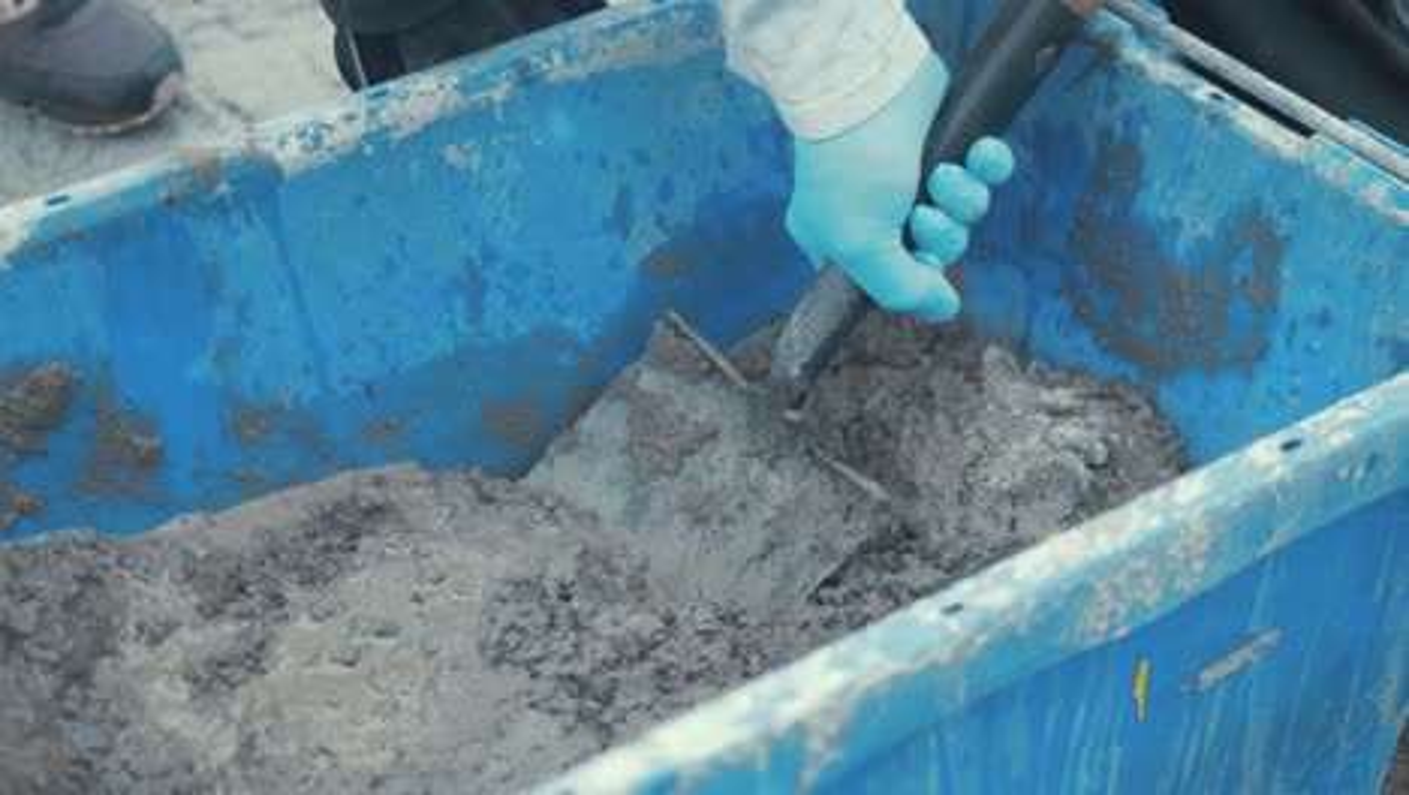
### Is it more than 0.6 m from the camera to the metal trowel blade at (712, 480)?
yes

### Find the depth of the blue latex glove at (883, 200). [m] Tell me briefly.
Close to 1.43 m.

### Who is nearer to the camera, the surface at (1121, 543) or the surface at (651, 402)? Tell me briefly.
That would be the surface at (1121, 543).

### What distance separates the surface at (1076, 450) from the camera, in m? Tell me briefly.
1.48 m.

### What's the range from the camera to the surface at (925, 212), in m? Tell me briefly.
The surface at (925, 212) sits about 1.43 m away.

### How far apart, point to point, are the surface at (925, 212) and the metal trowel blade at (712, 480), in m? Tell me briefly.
About 0.22 m apart.

